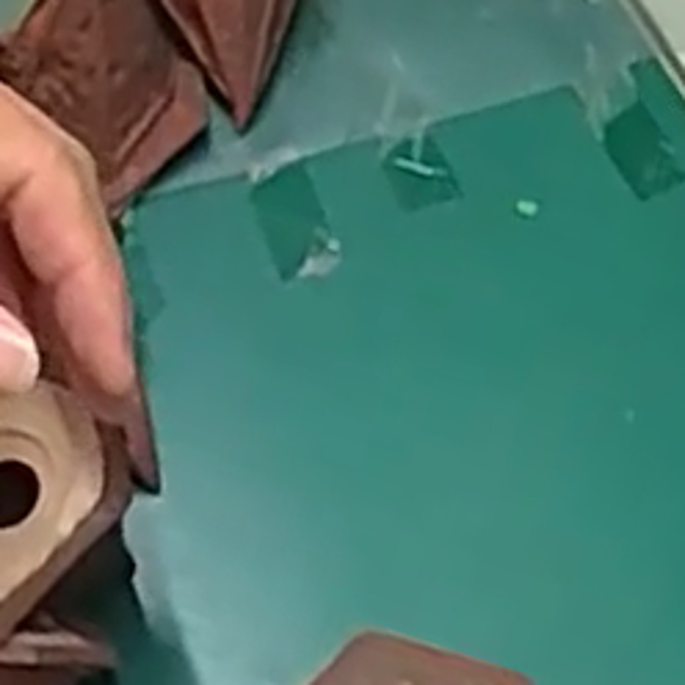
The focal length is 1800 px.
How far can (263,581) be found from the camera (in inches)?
17.61

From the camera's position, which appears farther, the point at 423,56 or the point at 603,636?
the point at 423,56

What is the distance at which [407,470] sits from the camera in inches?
18.35

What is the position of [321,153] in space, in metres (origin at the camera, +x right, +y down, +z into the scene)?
(-0.006, -0.055, 0.521)

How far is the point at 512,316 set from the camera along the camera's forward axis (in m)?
0.492

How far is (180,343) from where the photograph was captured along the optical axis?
19.02 inches

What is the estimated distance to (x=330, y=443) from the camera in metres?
0.469

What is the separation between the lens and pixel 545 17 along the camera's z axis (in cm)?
55.8

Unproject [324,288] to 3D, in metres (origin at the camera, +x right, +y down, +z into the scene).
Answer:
(-0.005, -0.015, 0.497)

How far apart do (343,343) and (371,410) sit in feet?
0.073

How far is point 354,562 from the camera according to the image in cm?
45.1

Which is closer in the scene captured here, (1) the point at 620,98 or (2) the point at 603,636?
(2) the point at 603,636

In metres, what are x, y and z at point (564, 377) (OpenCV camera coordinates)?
(0.059, 0.009, 0.482)

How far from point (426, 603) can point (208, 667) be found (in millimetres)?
56

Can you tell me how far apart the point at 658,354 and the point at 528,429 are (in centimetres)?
4.2

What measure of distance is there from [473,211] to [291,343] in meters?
0.069

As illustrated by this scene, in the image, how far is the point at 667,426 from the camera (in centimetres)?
47.4

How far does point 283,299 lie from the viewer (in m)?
0.494

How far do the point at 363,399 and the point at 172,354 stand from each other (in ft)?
0.172
